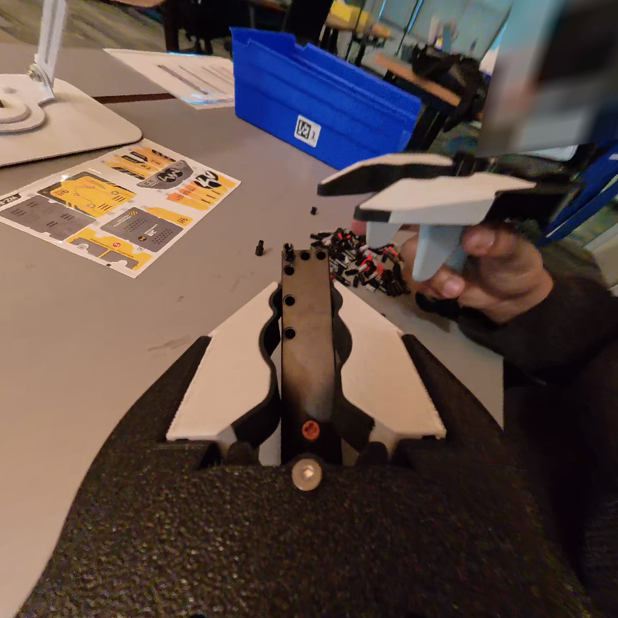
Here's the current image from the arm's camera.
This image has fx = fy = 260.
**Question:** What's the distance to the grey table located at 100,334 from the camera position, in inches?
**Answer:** The depth is 6.7 inches.

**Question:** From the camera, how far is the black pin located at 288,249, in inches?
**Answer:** The camera is 5.3 inches from the black pin located at 288,249.

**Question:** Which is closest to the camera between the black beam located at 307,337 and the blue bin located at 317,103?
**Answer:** It looks like the black beam is nearer.

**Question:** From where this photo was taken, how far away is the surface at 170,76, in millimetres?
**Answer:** Somewhere near 459 millimetres.

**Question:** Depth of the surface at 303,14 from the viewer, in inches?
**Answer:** The depth is 62.8 inches.

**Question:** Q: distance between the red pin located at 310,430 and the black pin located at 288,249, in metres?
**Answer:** That's roughly 0.086 metres.

